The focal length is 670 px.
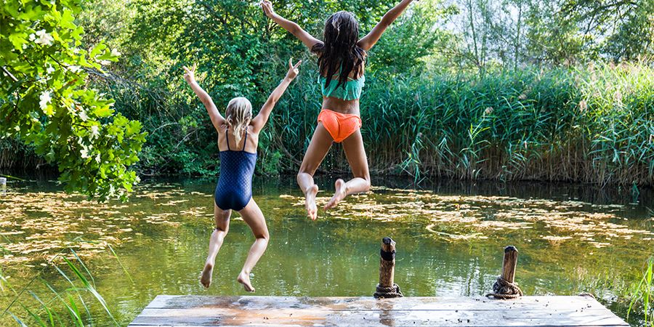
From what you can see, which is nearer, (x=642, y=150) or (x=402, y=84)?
(x=642, y=150)

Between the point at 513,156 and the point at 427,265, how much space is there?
6.67m

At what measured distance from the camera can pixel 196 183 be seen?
537 inches

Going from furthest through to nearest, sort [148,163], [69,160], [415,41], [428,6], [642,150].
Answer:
[428,6] → [415,41] → [148,163] → [642,150] → [69,160]

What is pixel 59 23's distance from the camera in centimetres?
343

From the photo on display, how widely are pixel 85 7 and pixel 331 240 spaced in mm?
5044

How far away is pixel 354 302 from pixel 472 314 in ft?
2.69

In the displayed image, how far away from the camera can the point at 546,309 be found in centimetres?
462

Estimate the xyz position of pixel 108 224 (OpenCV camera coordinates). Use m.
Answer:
(-2.89, 0.81, 8.80)

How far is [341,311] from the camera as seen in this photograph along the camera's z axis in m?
4.48

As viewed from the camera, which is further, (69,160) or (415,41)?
(415,41)

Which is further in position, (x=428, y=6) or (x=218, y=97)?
(x=428, y=6)

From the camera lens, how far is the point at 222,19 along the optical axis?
16578 mm

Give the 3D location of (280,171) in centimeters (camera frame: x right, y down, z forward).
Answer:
(-108, 19, 1541)

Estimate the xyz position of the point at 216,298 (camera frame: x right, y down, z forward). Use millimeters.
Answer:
(-780, 956, 4719)

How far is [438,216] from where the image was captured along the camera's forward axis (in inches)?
384

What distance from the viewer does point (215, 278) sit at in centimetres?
650

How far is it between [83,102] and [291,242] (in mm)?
4674

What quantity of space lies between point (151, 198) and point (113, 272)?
4.74 meters

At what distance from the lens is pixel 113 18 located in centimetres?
1936

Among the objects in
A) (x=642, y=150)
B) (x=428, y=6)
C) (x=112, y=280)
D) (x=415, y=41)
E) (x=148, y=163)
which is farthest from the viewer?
(x=428, y=6)

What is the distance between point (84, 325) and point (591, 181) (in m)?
10.4

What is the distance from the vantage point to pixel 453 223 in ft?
30.3
